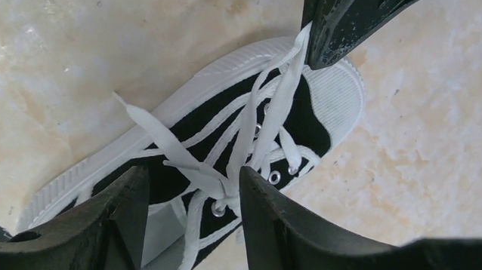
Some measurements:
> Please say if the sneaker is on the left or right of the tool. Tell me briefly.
The answer is right.
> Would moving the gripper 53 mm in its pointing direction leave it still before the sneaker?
No.
